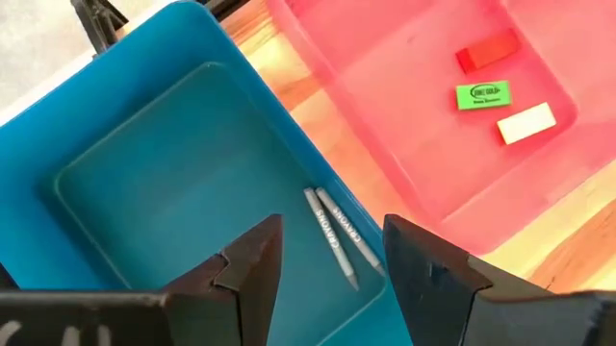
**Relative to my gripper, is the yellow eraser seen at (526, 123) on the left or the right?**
right

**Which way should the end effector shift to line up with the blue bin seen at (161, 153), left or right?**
left

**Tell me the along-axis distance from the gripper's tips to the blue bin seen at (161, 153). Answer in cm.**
14.5

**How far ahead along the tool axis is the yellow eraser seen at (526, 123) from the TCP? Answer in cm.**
15.7

